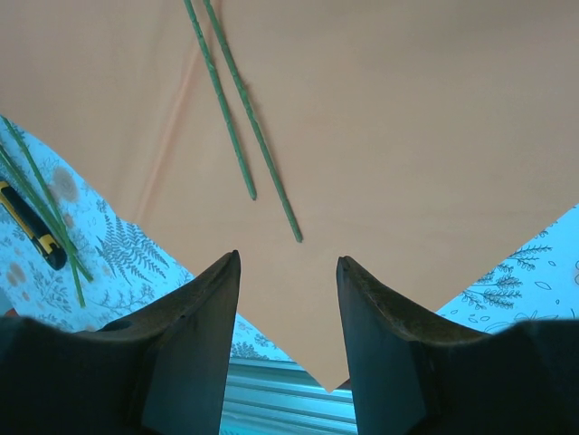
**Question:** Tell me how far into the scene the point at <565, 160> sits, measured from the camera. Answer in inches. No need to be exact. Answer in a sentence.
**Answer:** Measured from the camera, the point at <565, 160> is 8 in away.

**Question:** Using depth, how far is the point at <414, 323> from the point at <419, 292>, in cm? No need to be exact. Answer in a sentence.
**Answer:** The distance of the point at <414, 323> from the point at <419, 292> is about 22 cm.

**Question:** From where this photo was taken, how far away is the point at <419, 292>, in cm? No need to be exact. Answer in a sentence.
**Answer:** The distance from the camera to the point at <419, 292> is 28 cm.

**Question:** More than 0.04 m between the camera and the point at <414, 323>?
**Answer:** Yes.

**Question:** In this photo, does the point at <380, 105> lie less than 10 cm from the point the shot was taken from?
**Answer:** No.

